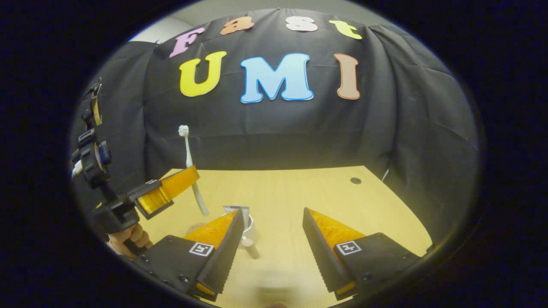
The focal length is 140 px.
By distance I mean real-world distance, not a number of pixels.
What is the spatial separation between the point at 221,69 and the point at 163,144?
0.684 m

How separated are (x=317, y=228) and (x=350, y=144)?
689 millimetres

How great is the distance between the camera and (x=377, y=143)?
0.637 metres

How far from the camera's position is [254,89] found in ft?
1.940

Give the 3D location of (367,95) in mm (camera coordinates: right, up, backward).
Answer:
(492, 377, -536)

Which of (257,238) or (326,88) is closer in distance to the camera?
(257,238)

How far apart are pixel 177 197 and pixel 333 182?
66.3cm

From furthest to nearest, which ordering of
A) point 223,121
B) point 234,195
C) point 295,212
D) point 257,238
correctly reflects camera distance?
point 223,121, point 234,195, point 295,212, point 257,238

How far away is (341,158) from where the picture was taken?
0.696 metres

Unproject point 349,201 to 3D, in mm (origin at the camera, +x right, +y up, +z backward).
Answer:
(264, -178, -414)

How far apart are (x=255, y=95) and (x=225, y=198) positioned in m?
0.542

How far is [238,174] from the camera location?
0.639 metres

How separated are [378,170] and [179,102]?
134.0 centimetres

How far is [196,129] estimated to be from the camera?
68.5 cm

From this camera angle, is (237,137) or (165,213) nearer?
(165,213)

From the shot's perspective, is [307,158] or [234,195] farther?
[307,158]

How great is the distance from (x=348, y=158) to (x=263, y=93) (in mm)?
595

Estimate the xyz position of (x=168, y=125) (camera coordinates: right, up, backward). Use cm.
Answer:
(-69.8, 24.0, -67.2)

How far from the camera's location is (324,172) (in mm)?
634

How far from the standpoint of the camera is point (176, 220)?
12.73 inches

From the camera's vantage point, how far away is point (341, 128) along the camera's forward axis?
63.0cm

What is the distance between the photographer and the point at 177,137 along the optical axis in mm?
702

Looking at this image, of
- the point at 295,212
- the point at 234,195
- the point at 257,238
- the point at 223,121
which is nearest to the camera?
the point at 257,238
